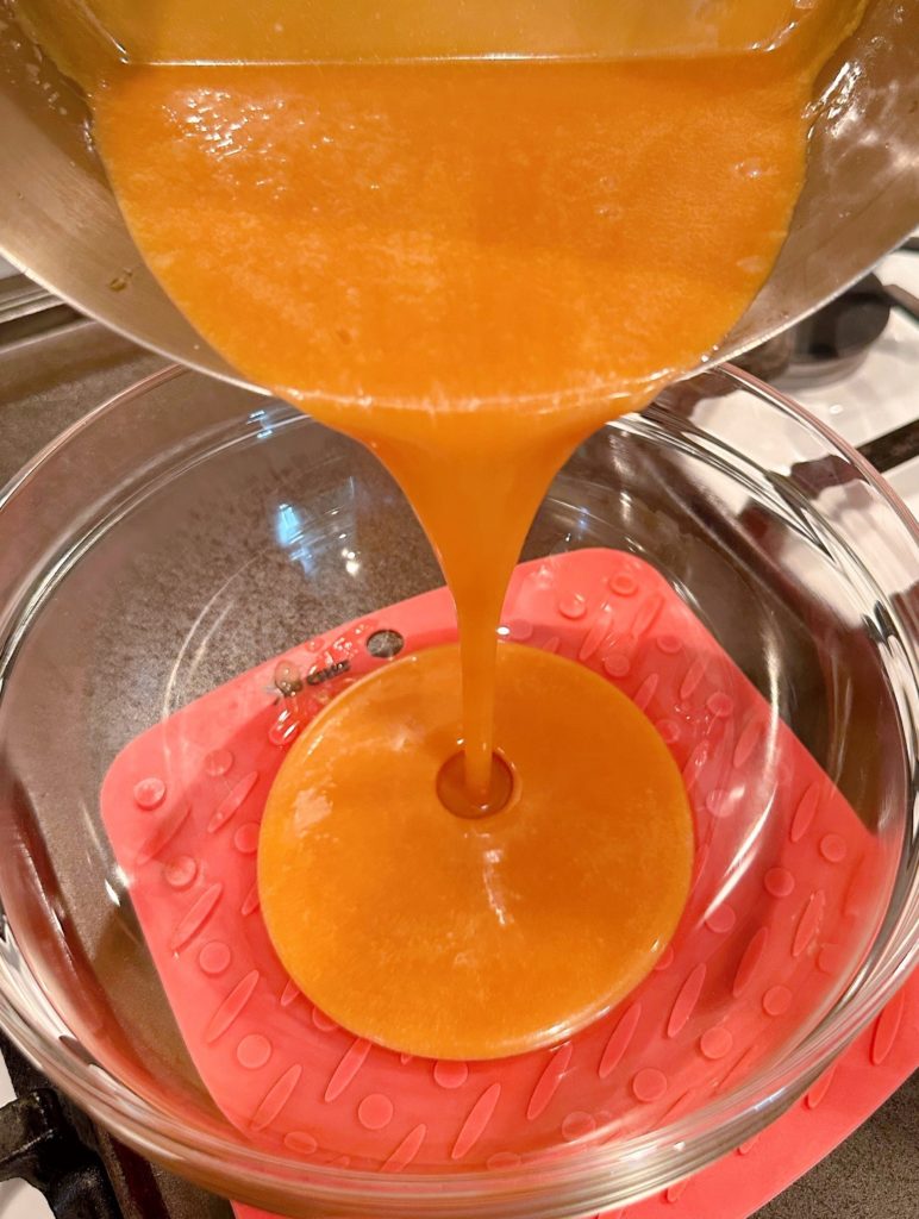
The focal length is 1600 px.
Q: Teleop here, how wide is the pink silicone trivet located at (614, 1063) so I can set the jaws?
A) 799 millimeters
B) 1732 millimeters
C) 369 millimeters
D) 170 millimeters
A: D
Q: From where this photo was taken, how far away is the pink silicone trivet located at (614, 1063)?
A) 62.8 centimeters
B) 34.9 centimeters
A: B
